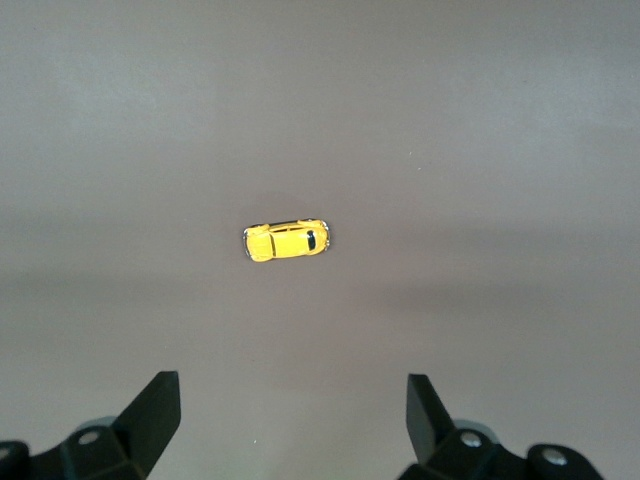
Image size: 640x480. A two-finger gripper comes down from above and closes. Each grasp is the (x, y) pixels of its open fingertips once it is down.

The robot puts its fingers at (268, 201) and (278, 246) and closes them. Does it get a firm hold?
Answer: No

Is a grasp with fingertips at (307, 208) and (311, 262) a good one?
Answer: Yes

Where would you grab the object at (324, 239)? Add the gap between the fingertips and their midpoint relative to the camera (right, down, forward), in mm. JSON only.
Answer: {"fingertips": [[283, 215], [289, 260]], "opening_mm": 61, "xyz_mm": [-47, -5, 515]}

